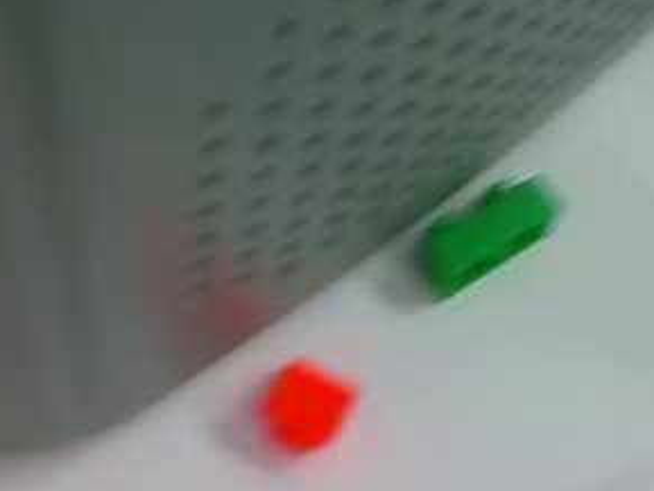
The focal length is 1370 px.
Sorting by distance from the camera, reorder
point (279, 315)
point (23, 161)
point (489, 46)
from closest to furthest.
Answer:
point (23, 161) → point (489, 46) → point (279, 315)

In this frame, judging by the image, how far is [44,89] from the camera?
0.475 feet

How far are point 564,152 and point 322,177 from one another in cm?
10.9

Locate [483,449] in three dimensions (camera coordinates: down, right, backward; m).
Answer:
(0.042, 0.032, -0.289)

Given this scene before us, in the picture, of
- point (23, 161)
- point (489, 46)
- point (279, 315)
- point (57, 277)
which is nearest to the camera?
point (23, 161)

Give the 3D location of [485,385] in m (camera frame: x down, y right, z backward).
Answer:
(0.030, 0.034, -0.295)

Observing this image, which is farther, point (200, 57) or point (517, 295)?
point (517, 295)

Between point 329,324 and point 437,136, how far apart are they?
59 mm

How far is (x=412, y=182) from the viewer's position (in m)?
0.272

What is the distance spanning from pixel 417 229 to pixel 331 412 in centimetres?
5.3

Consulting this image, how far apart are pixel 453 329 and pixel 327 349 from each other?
2.8cm

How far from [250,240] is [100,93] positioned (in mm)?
81

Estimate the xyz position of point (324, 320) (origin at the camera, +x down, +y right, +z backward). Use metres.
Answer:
(0.016, 0.000, -0.297)

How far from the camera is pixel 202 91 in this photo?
17.0cm

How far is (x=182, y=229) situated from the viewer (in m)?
0.204

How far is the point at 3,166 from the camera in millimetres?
157

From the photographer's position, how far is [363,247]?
288mm

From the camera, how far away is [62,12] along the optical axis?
0.133 meters

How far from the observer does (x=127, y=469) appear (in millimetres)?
279

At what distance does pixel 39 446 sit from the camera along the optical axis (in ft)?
0.886

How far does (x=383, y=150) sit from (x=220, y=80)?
7.2 cm

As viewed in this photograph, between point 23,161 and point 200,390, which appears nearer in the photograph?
point 23,161

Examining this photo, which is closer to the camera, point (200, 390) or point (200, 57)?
point (200, 57)
